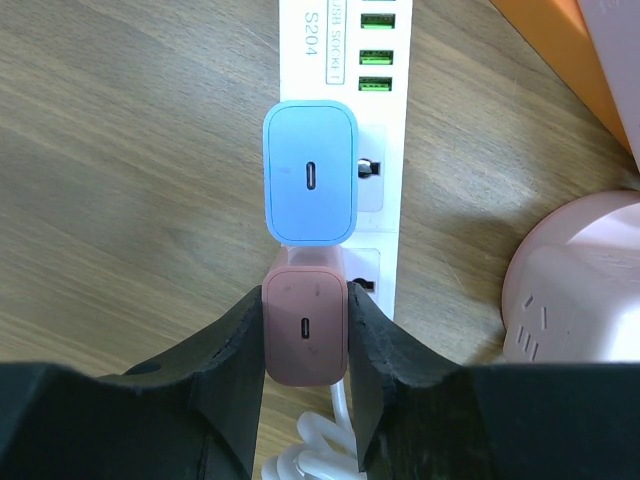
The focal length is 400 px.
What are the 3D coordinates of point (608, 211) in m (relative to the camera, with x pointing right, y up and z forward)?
(0.116, 0.013, 0.158)

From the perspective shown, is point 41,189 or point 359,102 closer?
point 359,102

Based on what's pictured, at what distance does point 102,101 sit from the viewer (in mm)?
180

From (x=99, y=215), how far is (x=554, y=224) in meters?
0.214

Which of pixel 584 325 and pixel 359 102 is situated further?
pixel 359 102

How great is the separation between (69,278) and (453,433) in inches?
8.59

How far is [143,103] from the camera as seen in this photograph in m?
0.179

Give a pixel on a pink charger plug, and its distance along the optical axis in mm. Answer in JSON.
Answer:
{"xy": [305, 335], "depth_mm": 126}

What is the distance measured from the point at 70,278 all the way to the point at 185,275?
0.202 feet

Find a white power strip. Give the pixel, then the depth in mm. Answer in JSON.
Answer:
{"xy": [385, 130], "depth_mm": 148}

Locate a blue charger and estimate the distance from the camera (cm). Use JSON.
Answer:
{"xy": [310, 185], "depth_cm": 11.3}

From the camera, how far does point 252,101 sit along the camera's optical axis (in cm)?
17.7

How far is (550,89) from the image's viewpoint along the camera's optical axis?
0.170 meters

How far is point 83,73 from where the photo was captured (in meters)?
0.177

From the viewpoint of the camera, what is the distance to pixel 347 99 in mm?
146

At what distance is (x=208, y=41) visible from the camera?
0.172 meters

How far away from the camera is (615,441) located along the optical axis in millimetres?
30

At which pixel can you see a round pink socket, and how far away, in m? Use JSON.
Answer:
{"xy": [580, 279], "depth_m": 0.126}

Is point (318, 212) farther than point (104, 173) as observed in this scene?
No

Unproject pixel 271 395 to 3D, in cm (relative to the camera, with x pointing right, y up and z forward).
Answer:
(-2.7, -8.3, 21.4)

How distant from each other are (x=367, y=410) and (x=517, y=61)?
0.526 feet
